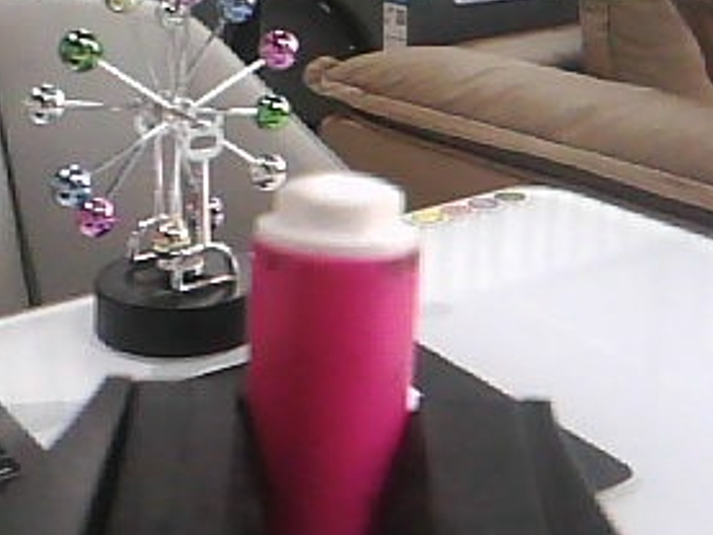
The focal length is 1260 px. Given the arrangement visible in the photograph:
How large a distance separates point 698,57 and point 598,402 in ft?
3.749

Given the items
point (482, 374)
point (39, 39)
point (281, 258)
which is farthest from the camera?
point (39, 39)

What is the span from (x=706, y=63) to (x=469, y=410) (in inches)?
61.60

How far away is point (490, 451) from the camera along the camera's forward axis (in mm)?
104

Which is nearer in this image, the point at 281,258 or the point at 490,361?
the point at 281,258

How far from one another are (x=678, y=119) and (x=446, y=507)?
142.2 centimetres

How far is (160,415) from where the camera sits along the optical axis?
0.111 meters

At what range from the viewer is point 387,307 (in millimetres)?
105

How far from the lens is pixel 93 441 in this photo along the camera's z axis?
103 mm

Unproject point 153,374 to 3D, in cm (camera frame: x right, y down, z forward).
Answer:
(-11.1, 5.8, 68.9)

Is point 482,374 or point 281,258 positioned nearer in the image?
point 281,258

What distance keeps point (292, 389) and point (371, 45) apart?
6.352 feet

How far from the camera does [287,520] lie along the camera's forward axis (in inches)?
4.31

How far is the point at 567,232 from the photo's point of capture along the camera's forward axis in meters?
0.926

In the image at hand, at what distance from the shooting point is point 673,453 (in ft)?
2.072

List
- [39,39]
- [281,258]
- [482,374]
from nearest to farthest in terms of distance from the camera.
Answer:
[281,258], [482,374], [39,39]

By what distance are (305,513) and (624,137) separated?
1.400m

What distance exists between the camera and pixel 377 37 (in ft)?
6.533

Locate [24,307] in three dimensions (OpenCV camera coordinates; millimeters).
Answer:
(-256, 30, 971)

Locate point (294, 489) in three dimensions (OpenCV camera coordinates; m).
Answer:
(-0.005, 0.019, 0.109)

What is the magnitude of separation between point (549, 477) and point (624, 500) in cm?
51.0

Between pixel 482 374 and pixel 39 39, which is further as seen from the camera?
pixel 39 39

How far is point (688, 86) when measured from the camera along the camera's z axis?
172.9 centimetres
